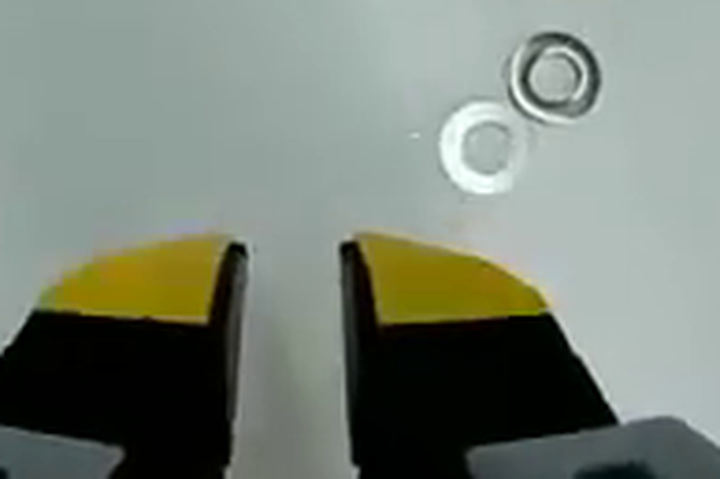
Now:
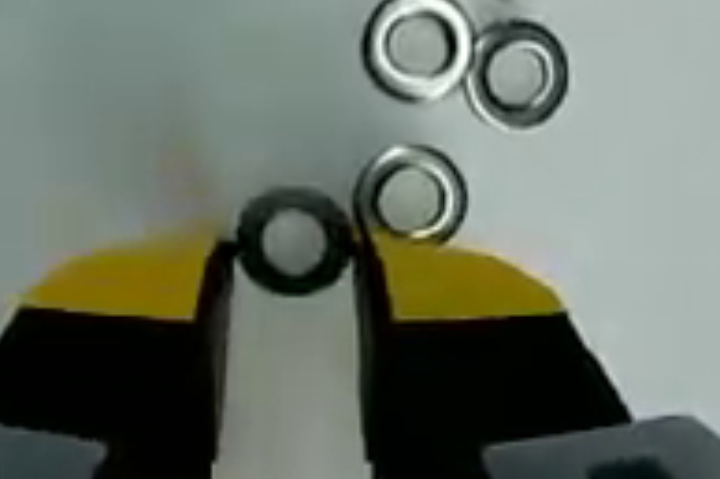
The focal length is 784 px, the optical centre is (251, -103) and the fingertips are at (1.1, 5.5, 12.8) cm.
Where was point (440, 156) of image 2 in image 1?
[564, 37]
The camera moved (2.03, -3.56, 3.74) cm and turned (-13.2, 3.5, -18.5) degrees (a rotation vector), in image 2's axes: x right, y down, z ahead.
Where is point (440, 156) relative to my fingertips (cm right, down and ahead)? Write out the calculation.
Match in image 1: (564, 37)
Lens distortion: noticeable, but triangulation still works here
With the camera's turn undone = (564, 37) rotated by (13.2, -3.5, 18.5) degrees = (474, -63)
Disparity in y = -63 - 156 = -219 px
Pixels from centre = -63 - (-103) = 40 px
Depth = (focal length * move down - pixels from centre * move ahead) / disparity = (784 * (-3.56) - 40 * 3.74) / (-219) = (-2791.04 - 149.6) / (-219) = -2940.64 / (-219) = 13.4 cm
Right of the camera ≈ 3.4 cm
Down from the camera ≈ 4.7 cm
Offset = (right, down, depth) - fingertips = (3.4, 4.7, 13.4) - (1.1, 5.5, 12.8) = (2.3, -0.8, 0.6) cm
Is that point where the fingertips would close? maybe
